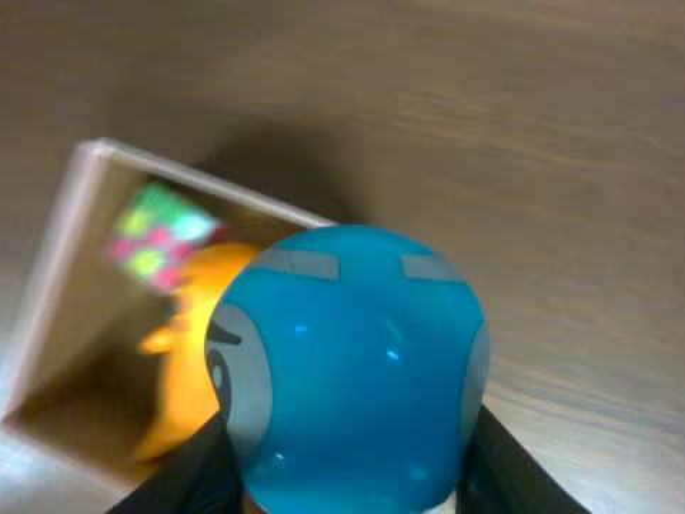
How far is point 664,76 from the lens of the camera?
327 millimetres

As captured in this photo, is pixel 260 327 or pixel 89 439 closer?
pixel 260 327

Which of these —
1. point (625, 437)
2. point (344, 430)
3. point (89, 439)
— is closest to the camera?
point (344, 430)

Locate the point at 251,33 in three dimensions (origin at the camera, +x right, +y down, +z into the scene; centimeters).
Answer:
(-7.3, -17.9, 36.9)

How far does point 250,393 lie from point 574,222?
316mm

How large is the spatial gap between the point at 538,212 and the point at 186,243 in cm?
24.9

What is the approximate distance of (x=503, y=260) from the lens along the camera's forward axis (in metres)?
0.337

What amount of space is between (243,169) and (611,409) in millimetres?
323

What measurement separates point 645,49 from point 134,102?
0.393 metres

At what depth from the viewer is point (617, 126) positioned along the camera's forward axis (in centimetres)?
33.0

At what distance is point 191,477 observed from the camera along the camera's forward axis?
0.065 metres

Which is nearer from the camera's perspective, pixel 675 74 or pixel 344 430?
pixel 344 430

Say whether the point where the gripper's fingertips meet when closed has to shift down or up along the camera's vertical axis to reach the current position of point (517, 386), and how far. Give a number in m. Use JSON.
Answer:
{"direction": "down", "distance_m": 0.058}

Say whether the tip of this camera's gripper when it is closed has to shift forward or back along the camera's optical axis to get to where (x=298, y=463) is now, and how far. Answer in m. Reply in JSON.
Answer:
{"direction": "back", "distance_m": 0.021}

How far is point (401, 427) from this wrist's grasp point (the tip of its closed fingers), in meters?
0.024

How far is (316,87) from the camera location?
0.360 metres

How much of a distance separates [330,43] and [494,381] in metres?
0.284

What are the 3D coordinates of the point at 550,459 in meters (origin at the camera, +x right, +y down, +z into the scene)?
(0.147, 0.143, 0.329)

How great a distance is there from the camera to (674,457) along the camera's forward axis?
0.318 meters

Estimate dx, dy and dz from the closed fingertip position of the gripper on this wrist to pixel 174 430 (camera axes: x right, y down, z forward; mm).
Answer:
(-110, 80, 210)

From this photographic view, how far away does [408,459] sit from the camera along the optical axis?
74 millimetres

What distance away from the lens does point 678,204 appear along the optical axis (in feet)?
1.060

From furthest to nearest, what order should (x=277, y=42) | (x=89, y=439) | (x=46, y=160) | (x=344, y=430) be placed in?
(x=46, y=160)
(x=277, y=42)
(x=89, y=439)
(x=344, y=430)

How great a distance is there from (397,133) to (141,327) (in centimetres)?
25.4

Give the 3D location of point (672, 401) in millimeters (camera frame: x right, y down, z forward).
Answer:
(228, 100, 320)

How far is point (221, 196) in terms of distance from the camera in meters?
0.364

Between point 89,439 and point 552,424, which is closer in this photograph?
point 89,439
